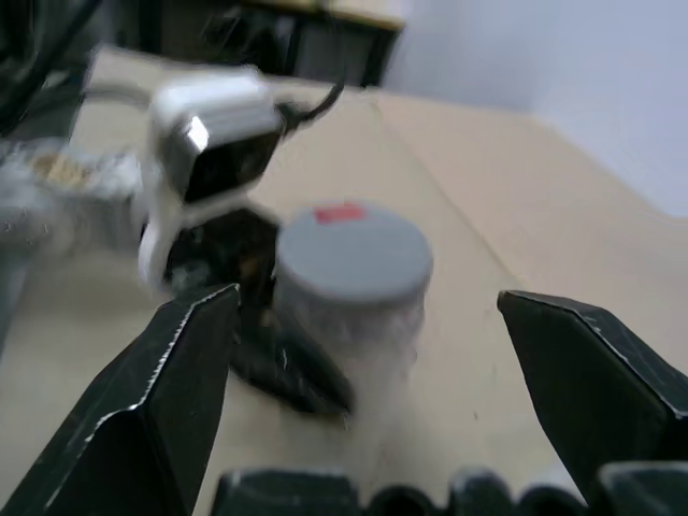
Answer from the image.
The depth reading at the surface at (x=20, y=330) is 0.24m.
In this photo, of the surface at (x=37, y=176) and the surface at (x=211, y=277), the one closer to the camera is the surface at (x=211, y=277).
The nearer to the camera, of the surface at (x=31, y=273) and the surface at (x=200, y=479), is the surface at (x=200, y=479).
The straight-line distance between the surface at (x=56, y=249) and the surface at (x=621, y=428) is 0.26m.
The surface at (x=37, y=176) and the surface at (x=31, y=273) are 0.09m apart.
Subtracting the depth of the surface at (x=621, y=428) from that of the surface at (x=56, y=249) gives 0.16m.
